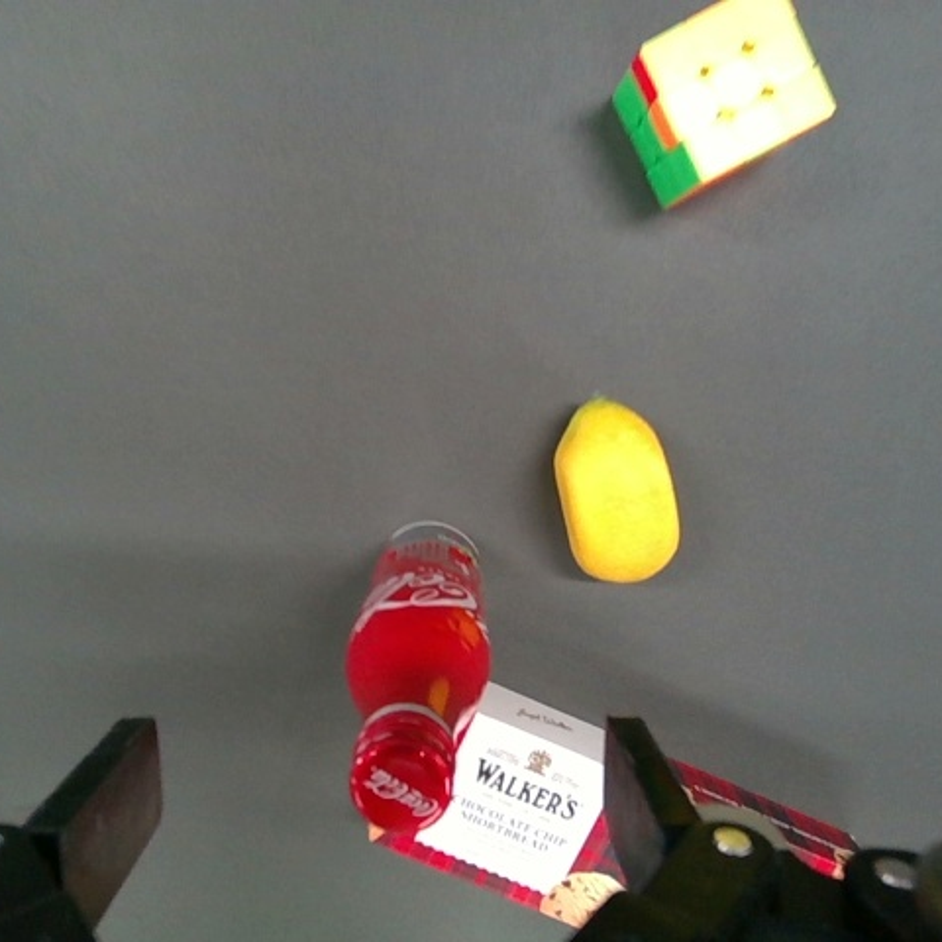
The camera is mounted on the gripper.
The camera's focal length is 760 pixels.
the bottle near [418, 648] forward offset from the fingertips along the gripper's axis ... 0.09m
